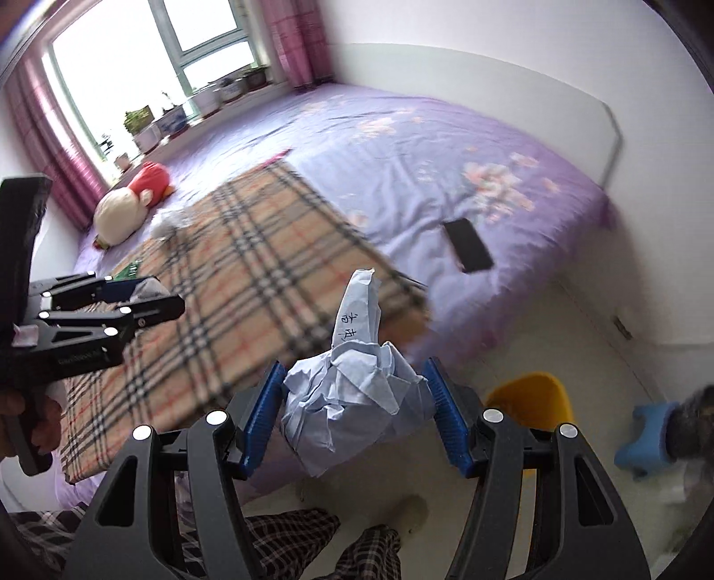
Q1. Pixel (258, 446) to pixel (471, 87), how far? (in mm) Format: JSON
A1. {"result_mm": 1244}

Q2. How far does the pale-blue crumpled paper ball at (353, 393) lie from the point of view of this shot? (in mm) Format: JSON
A2. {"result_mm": 84}

Q3. The round yellow plastic bin at (531, 395) vs pixel (155, 176), which is nearer the lens? Format: JSON
A3. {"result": "round yellow plastic bin at (531, 395)"}

Q4. What's the additional depth of pixel (531, 217) compared with pixel (258, 446)? (in mm) Format: JSON
A4. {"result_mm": 484}

Q5. Verify: pixel (316, 528) has smaller depth from the camera than pixel (325, 386). Format: JSON
A5. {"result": false}

Q6. quick check: pixel (342, 456) or pixel (471, 87) closer to cam? Format: JSON
A6. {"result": "pixel (342, 456)"}

Q7. How far is pixel (342, 456) away from the pale-blue crumpled paper ball at (353, 393)? (in mm) Format: JSON
A7. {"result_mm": 27}

